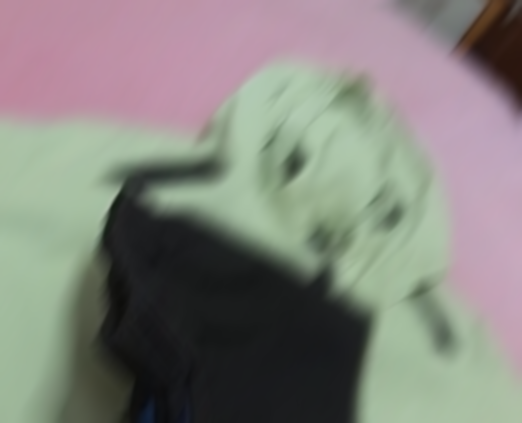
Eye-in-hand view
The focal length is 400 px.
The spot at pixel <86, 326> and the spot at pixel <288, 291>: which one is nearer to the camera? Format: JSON {"answer": "spot at pixel <86, 326>"}
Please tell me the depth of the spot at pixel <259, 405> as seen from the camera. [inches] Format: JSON {"answer_in": 7.4}
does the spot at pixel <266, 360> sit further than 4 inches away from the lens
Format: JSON {"answer": true}
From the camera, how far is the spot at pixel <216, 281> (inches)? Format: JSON {"answer_in": 8.0}
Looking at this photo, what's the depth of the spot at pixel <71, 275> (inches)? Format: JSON {"answer_in": 7.6}
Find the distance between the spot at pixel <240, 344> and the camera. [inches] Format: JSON {"answer_in": 7.8}
